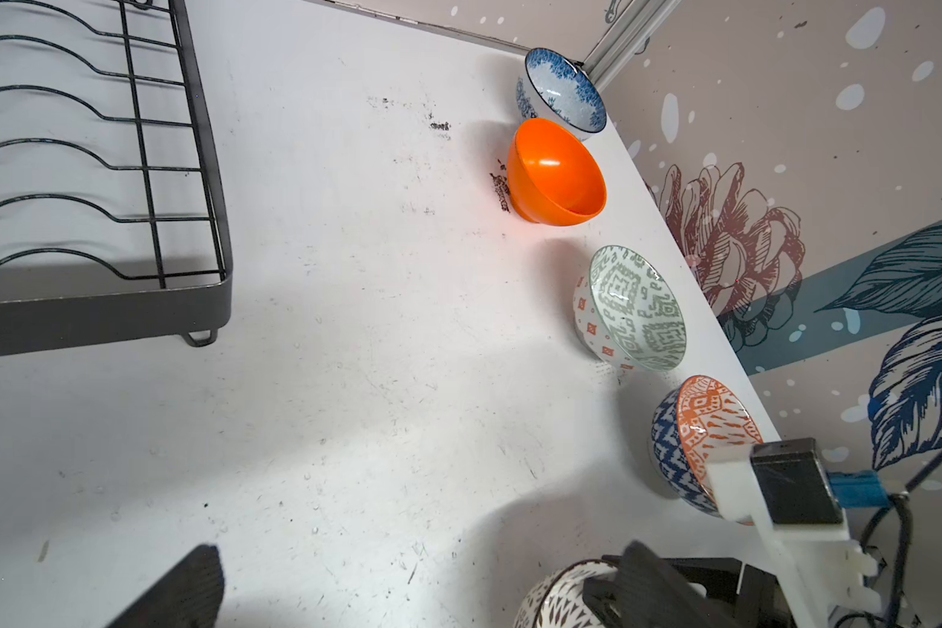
- right or left: gripper position relative to the grey-green bowl @ (632, 308) in the photo?
- Left.
- Along the image's horizontal axis, which side of the jaws does the red-orange bowl @ (704, 432) fall on?
- Right.
- Is 20 centimeters of forward travel enough to carry the fingertips beyond the point where they line up with the grey-green bowl @ (632, 308)? True or false?
- False.
- quick one: in the image, would the grey-green bowl @ (632, 308) go down or up to get to the red-orange bowl @ (704, 432)?
- Down.
